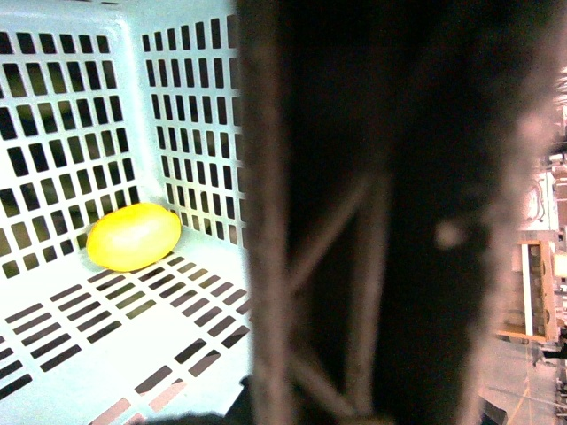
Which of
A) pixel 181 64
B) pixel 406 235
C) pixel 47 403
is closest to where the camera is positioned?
pixel 406 235

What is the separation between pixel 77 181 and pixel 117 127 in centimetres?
5.6

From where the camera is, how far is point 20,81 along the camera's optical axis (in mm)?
239

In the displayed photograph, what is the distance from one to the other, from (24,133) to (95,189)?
68mm

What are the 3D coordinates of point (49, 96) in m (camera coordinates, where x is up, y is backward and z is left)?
(0.088, -0.255, 0.170)

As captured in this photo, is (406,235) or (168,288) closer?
(406,235)

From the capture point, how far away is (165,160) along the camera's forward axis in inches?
12.57

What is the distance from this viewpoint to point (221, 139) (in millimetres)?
275

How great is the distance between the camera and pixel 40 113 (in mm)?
256

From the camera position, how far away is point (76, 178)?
0.29 m

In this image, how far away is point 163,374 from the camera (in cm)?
22.1

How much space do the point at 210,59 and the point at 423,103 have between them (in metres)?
0.22

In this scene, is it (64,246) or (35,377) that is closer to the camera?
(35,377)

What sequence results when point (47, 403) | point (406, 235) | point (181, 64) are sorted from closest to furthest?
point (406, 235) → point (47, 403) → point (181, 64)

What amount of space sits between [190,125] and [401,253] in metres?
0.25

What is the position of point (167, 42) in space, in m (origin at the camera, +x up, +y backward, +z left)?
(0.131, -0.264, 0.087)

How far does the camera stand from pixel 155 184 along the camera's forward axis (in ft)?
1.11

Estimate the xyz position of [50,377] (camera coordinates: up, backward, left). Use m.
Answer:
(-0.101, -0.221, 0.147)

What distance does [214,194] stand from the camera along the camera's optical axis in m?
0.31

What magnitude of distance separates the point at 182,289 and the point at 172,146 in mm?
123

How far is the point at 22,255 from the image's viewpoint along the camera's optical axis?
27.4 cm

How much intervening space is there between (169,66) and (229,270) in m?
0.17

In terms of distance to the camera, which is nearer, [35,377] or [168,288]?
[35,377]
